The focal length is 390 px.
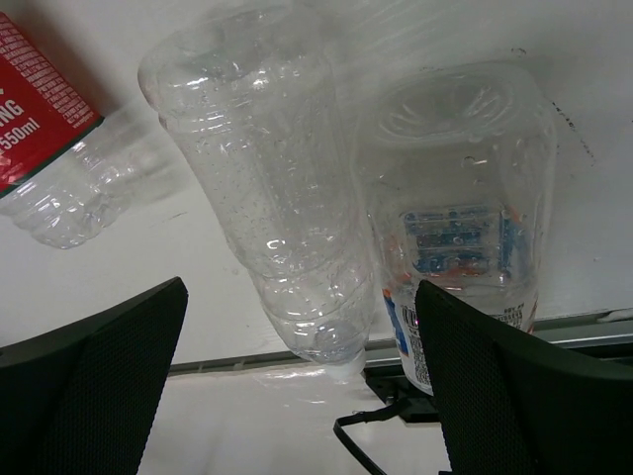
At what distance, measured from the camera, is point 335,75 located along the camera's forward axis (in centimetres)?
16.0

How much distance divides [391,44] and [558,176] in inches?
3.74

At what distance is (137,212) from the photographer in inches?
9.67

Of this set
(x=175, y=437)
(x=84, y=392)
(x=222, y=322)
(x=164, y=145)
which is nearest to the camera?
(x=84, y=392)

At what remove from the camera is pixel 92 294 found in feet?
1.09

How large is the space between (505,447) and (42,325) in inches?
18.31

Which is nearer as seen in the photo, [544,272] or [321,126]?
[321,126]

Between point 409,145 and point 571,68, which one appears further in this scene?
point 409,145

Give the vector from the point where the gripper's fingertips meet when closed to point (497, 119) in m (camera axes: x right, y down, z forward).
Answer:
(0.080, -0.067, 0.008)

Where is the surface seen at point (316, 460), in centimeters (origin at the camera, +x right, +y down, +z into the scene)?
(0.0, 29.4, 52.0)

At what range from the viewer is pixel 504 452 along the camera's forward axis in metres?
0.08

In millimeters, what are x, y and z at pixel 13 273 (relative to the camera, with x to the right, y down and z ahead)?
(-267, 26, 336)

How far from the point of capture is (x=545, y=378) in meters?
0.07

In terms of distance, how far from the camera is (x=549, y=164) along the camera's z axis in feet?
0.55

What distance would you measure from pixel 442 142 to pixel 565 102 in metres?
0.05

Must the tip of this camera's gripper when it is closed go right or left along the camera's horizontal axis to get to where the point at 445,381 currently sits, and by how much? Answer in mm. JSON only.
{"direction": "right", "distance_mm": 45}

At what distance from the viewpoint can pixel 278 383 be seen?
0.38 meters

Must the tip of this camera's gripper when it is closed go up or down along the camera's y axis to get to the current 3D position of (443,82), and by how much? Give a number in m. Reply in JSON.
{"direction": "up", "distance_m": 0.081}

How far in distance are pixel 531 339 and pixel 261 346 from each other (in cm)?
27.7

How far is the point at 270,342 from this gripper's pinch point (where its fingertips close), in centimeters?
19.5

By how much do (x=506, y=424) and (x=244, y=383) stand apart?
0.35 metres

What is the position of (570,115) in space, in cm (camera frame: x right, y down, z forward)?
(10.1, -5.1, 15.2)

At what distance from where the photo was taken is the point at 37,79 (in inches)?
6.35

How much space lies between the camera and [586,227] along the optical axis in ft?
0.61

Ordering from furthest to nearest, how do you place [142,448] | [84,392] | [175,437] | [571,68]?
[175,437] > [571,68] > [142,448] > [84,392]

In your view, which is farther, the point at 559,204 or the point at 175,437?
the point at 175,437

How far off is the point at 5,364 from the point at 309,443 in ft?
1.55
